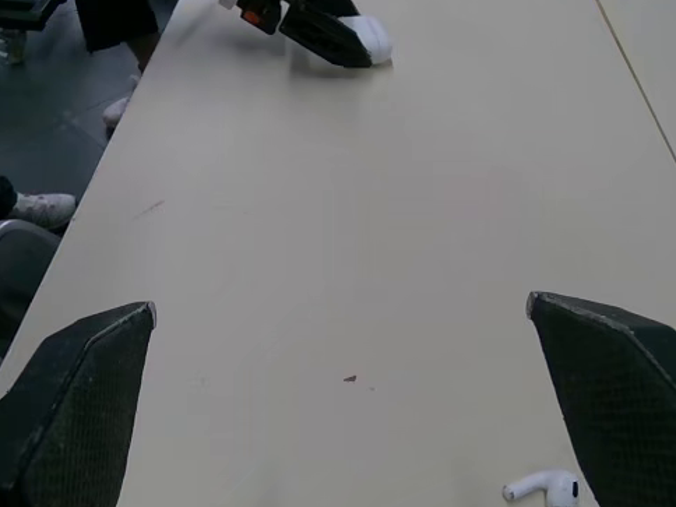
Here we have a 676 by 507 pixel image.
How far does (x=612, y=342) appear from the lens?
0.081 metres

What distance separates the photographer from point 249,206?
0.330 meters

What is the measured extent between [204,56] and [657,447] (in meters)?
0.423

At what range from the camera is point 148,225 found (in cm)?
31.6

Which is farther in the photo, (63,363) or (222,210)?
(222,210)

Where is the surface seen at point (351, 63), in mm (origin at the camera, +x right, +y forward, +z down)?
(10, 415, -143)

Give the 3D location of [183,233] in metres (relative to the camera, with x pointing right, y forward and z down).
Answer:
(-0.090, 0.312, -0.011)

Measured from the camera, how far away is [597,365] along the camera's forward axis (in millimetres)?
85

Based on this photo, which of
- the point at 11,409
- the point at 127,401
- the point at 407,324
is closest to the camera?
the point at 11,409

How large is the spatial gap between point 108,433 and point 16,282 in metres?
0.388

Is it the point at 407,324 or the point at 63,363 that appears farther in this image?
the point at 407,324

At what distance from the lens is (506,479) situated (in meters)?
0.234

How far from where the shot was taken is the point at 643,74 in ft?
1.457

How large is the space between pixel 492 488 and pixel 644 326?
178 millimetres

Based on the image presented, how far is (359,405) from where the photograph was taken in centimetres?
25.4

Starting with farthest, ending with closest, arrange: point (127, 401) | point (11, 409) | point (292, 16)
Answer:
point (292, 16)
point (127, 401)
point (11, 409)

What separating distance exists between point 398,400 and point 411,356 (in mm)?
24

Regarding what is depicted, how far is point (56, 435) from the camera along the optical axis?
0.061 meters

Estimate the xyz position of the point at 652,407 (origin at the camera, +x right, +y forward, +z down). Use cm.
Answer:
(4.0, 7.2, 2.0)

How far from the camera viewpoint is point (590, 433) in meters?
0.087

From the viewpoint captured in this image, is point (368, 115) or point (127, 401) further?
point (368, 115)

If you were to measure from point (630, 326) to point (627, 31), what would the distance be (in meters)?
0.495

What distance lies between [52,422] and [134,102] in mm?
374
